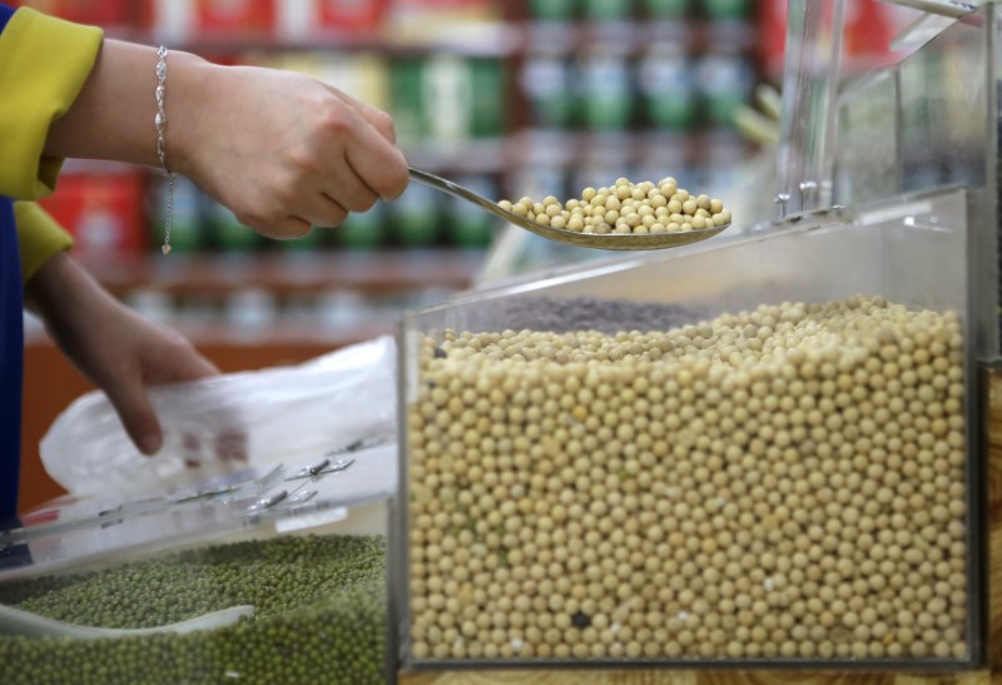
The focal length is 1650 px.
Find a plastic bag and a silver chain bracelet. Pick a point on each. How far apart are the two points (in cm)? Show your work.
Plastic bag: pixel (228, 423), depth: about 100.2 cm
Silver chain bracelet: pixel (163, 140), depth: about 72.1 cm
Difference across the image: about 13.9 cm
Depth difference = 100.2 - 72.1 = 28.1 cm
Total distance = sqrt(difference across the image^2 + depth difference^2) = sqrt(13.9^2 + 28.1^2) = 31.3 cm
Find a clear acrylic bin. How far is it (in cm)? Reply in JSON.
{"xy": [705, 456], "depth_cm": 66.2}
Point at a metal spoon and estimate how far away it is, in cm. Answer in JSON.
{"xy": [562, 232], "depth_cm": 75.8}
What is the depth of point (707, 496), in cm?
66.4
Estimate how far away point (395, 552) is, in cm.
67.2
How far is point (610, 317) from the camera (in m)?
0.793
